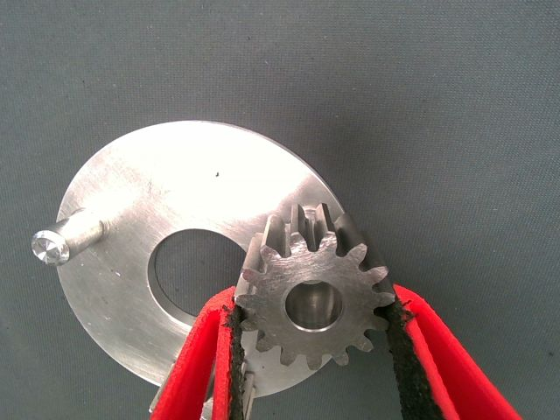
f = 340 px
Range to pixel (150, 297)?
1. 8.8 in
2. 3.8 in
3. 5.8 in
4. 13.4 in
3. 5.8 in
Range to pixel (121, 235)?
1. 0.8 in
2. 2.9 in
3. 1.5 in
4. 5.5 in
4. 5.5 in
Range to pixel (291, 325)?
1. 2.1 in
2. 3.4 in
2. 3.4 in
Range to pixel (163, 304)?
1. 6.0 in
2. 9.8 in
1. 6.0 in
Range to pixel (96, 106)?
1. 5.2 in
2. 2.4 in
1. 5.2 in
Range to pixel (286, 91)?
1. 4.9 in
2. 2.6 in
1. 4.9 in
